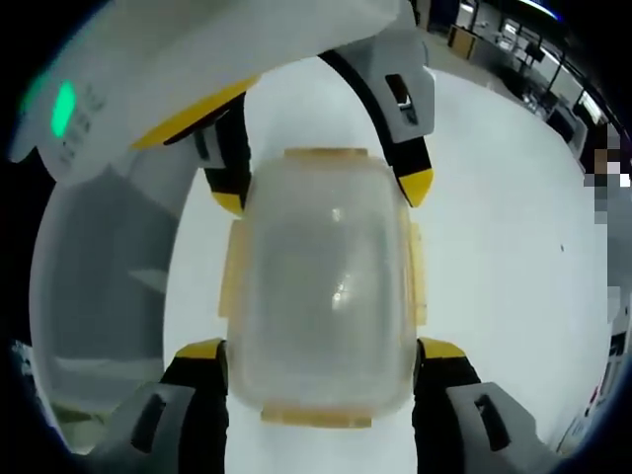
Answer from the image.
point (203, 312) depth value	0.177 metres
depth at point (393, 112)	0.068 metres
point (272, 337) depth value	0.090 metres
